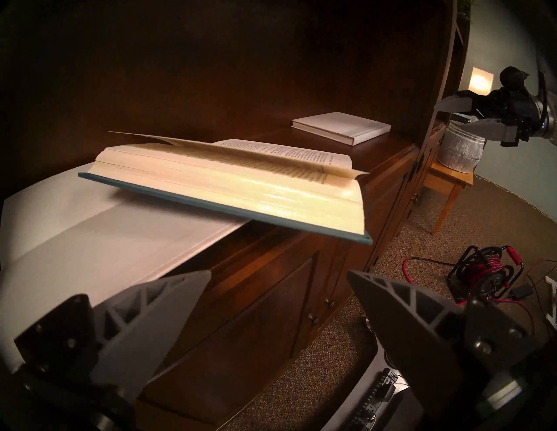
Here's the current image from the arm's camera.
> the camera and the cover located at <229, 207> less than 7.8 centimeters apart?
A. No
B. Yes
A.
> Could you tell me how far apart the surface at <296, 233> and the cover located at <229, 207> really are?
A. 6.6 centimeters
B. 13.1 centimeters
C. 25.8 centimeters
B.
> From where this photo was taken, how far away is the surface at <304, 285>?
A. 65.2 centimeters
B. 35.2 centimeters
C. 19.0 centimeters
B.
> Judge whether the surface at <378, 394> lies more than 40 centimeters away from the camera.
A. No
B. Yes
B.
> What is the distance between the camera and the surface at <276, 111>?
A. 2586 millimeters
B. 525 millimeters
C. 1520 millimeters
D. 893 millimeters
B.
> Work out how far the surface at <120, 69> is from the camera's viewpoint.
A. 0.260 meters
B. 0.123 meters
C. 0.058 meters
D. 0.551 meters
A.
